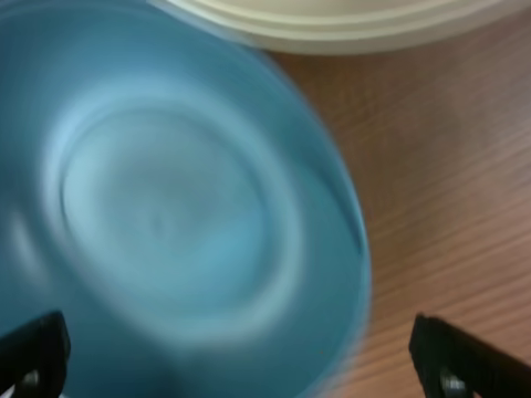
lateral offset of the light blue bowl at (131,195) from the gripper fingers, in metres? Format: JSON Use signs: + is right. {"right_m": -0.062}
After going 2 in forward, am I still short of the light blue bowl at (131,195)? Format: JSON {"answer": true}
